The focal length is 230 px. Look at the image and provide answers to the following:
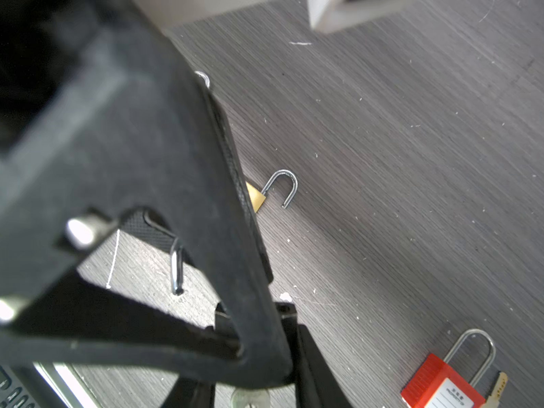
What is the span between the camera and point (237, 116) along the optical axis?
23.4 cm

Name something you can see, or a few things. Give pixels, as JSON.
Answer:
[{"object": "small padlock", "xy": [255, 201]}]

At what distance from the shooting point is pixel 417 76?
9.64 inches

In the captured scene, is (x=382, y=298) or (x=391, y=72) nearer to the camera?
(x=382, y=298)

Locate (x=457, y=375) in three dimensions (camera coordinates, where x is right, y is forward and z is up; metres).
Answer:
(0.150, 0.196, -0.131)

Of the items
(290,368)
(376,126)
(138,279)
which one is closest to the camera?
(290,368)

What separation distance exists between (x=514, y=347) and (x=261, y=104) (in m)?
0.32

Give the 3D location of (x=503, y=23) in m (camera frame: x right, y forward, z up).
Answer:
(0.232, 0.253, 0.171)

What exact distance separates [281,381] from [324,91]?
239 millimetres

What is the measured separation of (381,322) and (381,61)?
241mm

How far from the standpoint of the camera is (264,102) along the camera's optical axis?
23.7 cm

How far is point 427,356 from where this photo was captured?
21.5 centimetres

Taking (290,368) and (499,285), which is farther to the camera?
(499,285)

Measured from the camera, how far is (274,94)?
9.37 inches

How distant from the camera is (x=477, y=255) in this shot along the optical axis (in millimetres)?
228

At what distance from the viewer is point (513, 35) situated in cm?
25.2

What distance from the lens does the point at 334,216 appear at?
22.7cm

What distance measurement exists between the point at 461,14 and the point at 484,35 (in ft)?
0.10
